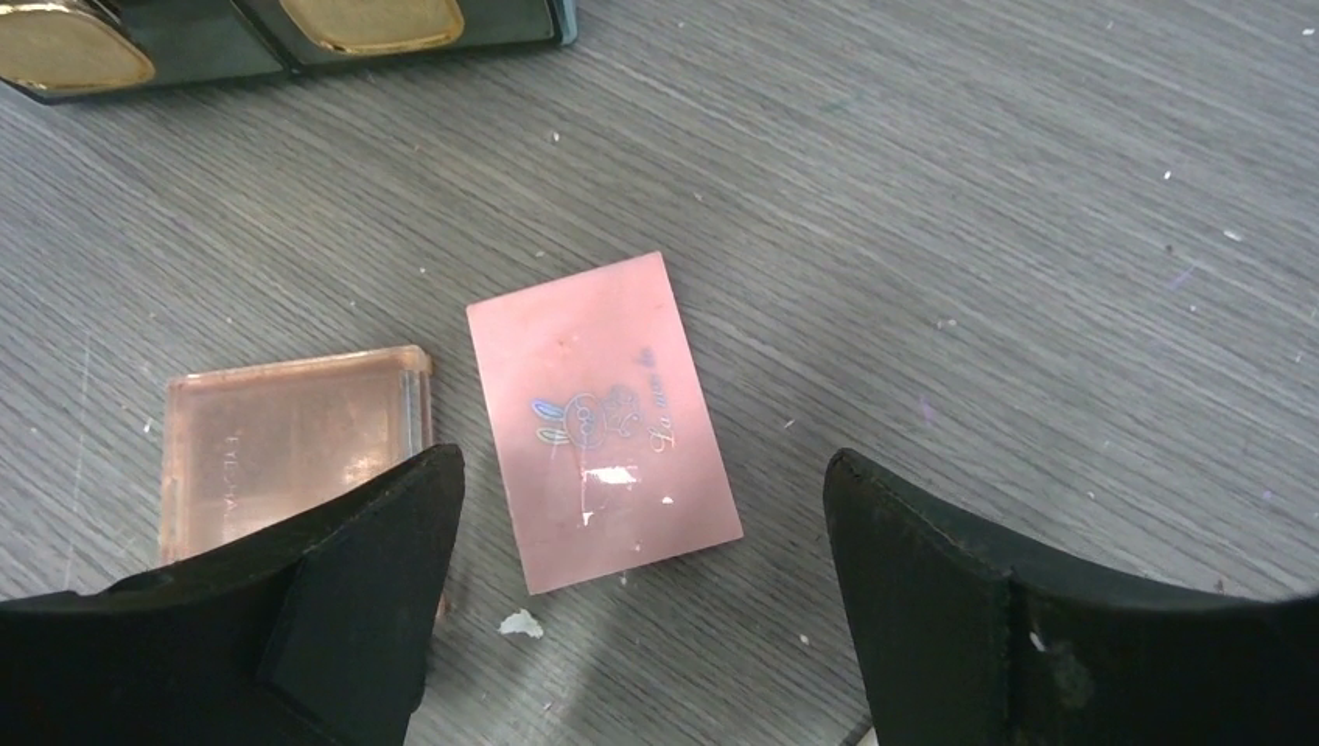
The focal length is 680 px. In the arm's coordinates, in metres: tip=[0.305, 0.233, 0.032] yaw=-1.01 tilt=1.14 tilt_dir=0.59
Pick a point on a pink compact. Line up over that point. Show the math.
Pink compact: pixel (612, 465)
Where the gripper would land: (640, 466)
Gap right in the picture: about -0.007 m
Gap up in the picture: about 0.001 m
Picture right, in the arm's axes = (cos(yaw), sin(yaw)) = (cos(-1.01), sin(-1.01)) = (0.532, -0.847)
Picture up, in the arm's axes = (-sin(yaw), cos(yaw)) = (0.847, 0.532)
Move = gap right * picture right + gap up * picture up = -0.007 * (0.532, -0.847) + 0.001 * (0.847, 0.532) = (-0.003, 0.006) m
New position = tip + move = (0.305, 0.233) + (-0.003, 0.006) = (0.302, 0.239) m
Length of the move = sqrt((-0.003)^2 + 0.006^2) = 0.007 m
Lined up before the move (within 0.02 m)? 0.007 < 0.02, so yes
